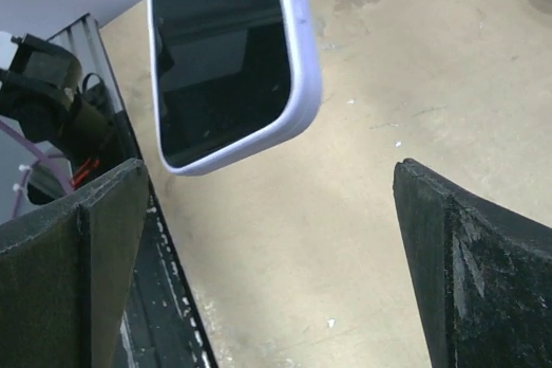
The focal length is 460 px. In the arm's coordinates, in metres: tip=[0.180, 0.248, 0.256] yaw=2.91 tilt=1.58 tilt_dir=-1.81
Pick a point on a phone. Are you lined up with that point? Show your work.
Phone: pixel (238, 79)
Where the gripper would land if lowered straight down: (270, 168)
Offset right in the picture: about -0.003 m
Offset up in the picture: about 0.022 m
Picture right, in the arm's axes = (cos(yaw), sin(yaw)) = (cos(2.91), sin(2.91)) = (-0.973, 0.230)
Picture up, in the arm's axes = (-sin(yaw), cos(yaw)) = (-0.230, -0.973)
Move = offset right * picture right + offset up * picture up = -0.003 * (-0.973, 0.230) + 0.022 * (-0.230, -0.973) = (-0.002, -0.022) m
Target = tip + move = (0.180, 0.248) + (-0.002, -0.022) = (0.178, 0.226) m
Distance to move = sqrt((-0.002)^2 + (-0.022)^2) = 0.022 m
Lined up (within 0.02 m)? 0.022 >= 0.02, so no
